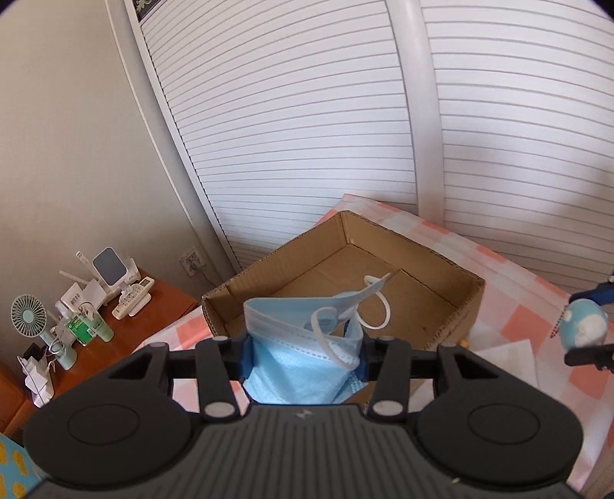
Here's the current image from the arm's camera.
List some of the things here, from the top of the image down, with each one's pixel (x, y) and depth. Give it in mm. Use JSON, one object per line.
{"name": "white window blind", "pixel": [280, 109], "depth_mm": 562}
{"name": "brown cardboard box", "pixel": [433, 300], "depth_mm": 331}
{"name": "brown wooden desk", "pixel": [168, 304], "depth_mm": 585}
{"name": "green bottle", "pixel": [88, 314], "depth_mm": 486}
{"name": "green bottle", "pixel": [70, 320], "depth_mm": 497}
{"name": "white paper", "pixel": [517, 358], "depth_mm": 235}

